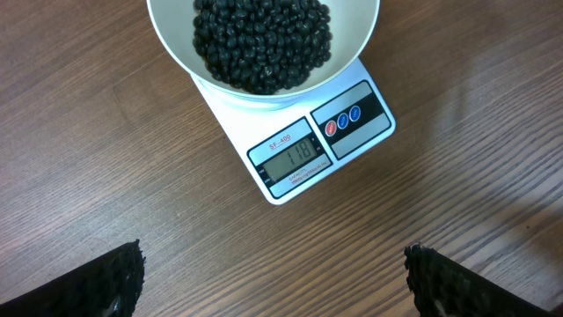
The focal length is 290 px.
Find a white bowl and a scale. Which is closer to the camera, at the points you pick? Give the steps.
White bowl: at (353, 13), depth ≈ 23.8 cm
Scale: at (296, 141), depth ≈ 27.8 cm
Depths: 23.8 < 27.8
Closer: white bowl
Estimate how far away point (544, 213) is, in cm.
30.9
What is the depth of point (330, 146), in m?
0.28
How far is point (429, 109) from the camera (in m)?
0.31
